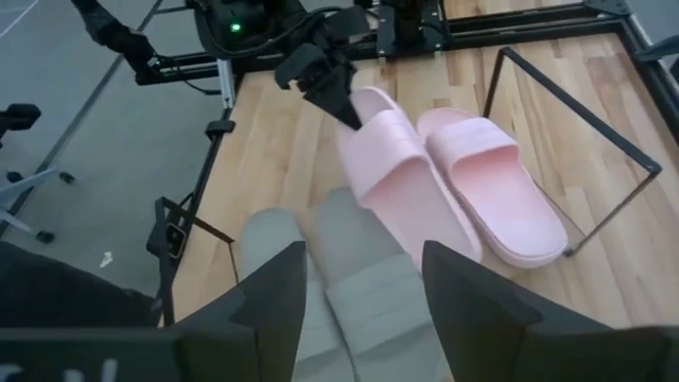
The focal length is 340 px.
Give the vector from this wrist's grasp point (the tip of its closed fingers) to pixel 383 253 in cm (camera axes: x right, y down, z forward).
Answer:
(4.4, 5.1, 29.7)

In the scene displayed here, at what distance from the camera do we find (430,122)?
0.510 meters

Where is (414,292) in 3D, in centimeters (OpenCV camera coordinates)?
(7.8, 9.9, 34.7)

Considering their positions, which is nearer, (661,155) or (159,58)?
(661,155)

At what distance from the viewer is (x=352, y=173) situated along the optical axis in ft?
1.365

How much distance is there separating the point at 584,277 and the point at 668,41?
1.377ft

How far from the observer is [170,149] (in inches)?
80.05

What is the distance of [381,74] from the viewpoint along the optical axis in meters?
0.687

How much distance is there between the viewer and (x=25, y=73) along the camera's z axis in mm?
2936

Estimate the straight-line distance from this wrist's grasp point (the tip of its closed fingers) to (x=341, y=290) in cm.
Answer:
26.4

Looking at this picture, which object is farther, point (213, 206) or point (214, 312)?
point (213, 206)

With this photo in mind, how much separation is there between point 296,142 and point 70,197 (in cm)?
200.0

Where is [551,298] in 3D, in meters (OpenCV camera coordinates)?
(0.256, 0.125, 0.408)

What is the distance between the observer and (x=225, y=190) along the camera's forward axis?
1.981ft

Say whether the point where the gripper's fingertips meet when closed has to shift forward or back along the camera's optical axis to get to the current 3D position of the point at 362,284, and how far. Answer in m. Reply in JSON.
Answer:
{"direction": "forward", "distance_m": 0.247}

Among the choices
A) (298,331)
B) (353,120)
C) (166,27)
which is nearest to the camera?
(298,331)

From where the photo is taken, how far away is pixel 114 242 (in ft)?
5.695

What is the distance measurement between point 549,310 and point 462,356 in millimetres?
26

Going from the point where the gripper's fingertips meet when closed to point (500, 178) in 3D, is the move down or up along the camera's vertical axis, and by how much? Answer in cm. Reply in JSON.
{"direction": "up", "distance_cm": 3.7}

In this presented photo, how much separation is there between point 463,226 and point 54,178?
8.340ft

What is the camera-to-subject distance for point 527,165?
51.1 cm

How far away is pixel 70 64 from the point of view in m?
2.878

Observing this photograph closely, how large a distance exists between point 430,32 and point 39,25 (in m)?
4.407

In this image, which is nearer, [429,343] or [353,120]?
[429,343]

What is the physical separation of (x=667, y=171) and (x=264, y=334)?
61.9 centimetres

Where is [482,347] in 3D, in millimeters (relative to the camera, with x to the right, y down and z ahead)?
(31, 33, 73)

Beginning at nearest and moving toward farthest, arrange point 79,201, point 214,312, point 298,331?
point 214,312 → point 298,331 → point 79,201
